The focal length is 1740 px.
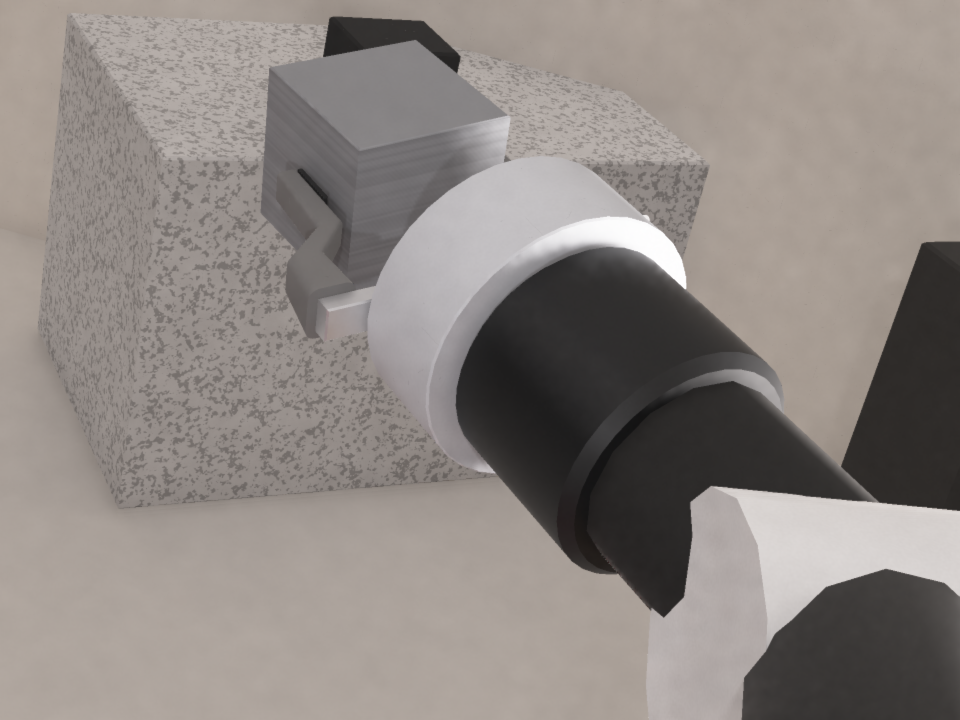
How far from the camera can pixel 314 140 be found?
0.50m

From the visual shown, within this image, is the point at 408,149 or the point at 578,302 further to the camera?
the point at 408,149

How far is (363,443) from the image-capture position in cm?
262.4

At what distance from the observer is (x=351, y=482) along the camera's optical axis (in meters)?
2.65

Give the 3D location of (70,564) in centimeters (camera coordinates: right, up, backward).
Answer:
(-55.8, -27.9, -236.5)

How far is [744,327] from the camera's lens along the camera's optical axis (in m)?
2.97

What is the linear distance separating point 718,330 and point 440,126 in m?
0.12

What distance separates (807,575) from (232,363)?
214.0cm

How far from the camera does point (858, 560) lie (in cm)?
35.1

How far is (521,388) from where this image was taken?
1.378 feet

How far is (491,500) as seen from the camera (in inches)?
107.03

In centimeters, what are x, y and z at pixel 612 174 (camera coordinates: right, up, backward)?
(19.5, 27.3, -255.7)

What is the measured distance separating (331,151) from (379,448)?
85.06 inches

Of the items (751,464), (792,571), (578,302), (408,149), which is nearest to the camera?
(792,571)

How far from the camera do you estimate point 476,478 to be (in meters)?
2.77

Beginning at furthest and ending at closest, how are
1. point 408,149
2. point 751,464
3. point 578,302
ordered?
point 408,149, point 578,302, point 751,464

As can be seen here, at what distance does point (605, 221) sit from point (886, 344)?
5.436 ft

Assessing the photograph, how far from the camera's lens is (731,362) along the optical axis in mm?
411

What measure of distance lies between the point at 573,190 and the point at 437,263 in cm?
4.1

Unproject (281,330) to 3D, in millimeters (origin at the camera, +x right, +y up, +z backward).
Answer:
(-280, 42, -2452)

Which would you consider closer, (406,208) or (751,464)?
(751,464)

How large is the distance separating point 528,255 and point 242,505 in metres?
2.18
